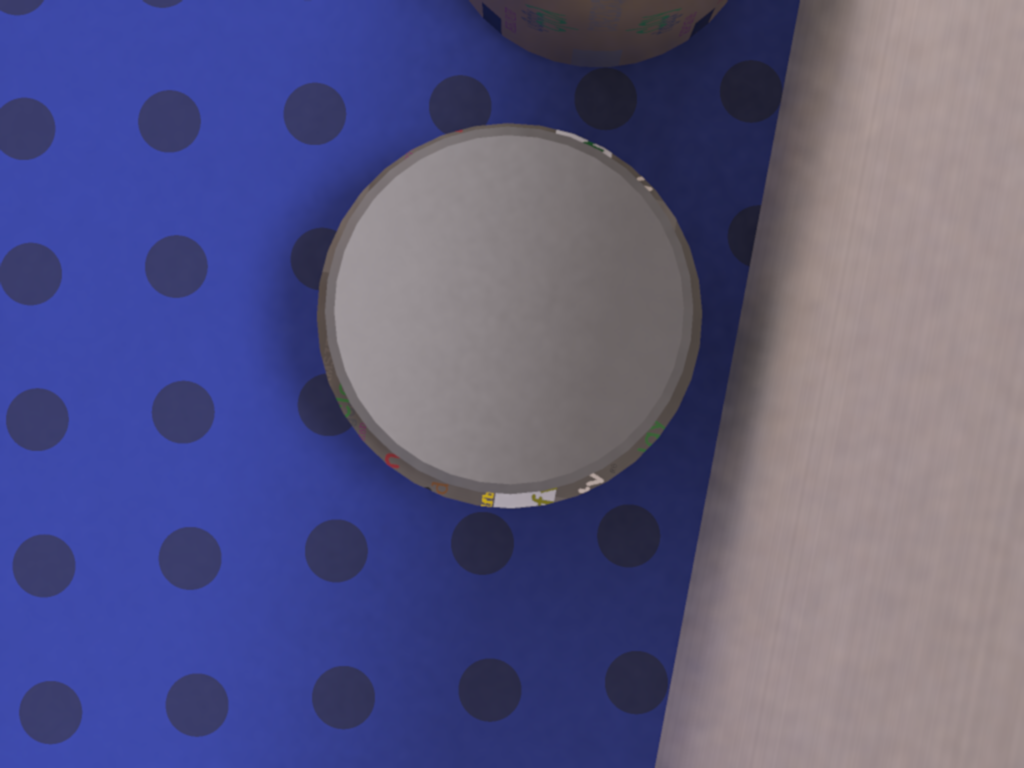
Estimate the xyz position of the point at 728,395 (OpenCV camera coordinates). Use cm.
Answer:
(5.1, 0.3, 55.0)

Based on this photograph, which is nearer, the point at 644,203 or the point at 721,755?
the point at 721,755

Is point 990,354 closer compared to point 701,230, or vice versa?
point 990,354

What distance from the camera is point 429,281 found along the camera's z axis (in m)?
0.463

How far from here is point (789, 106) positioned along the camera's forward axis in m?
0.535

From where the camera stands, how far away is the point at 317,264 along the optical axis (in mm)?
560

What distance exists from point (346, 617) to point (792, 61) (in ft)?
0.551

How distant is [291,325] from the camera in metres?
0.559

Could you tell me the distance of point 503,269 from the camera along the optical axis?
0.463m

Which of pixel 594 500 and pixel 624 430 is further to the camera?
pixel 594 500

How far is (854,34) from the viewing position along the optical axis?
0.428 metres

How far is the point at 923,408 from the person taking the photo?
27.7 cm

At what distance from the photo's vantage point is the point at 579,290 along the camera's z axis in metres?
0.463

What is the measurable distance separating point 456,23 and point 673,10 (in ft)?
0.262

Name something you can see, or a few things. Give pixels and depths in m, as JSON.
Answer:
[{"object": "jar", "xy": [509, 315], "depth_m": 0.463}]

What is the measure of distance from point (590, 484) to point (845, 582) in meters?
0.172

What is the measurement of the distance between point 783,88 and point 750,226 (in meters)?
0.034

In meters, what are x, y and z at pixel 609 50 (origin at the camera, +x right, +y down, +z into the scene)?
(0.022, -0.076, 0.531)
